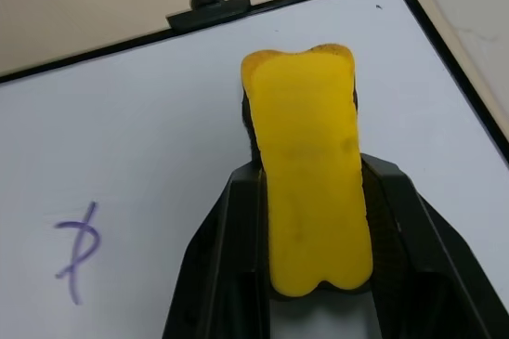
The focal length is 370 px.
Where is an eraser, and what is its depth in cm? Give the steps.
Location: (309, 175)
Opposite edges: (296, 53), (318, 285)
Apparent size = sqrt((318 - 296)^2 + (285 - 53)^2) = 233 px
True size: about 6.0 cm
Depth = focal length * true size / apparent size = 370 * 6.0 / 233 = 9.5 cm
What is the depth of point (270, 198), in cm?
8.6
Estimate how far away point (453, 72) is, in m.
0.12
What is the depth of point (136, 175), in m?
0.12
